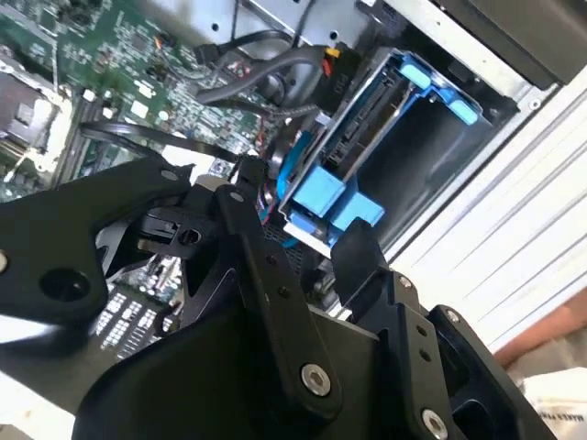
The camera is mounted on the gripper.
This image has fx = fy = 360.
From the camera, how far is the spot at pixel (553, 193)? 36.2 cm.
The spot at pixel (533, 392) — depth? 54.9 cm.
How far away does the spot at pixel (88, 308) sit from the point where this was shot? 6.0 cm.
Report the depth value at the spot at pixel (420, 364). 7.9 cm.
Please tell me the depth of the spot at pixel (507, 104) as seen from the camera. 18.0 cm.
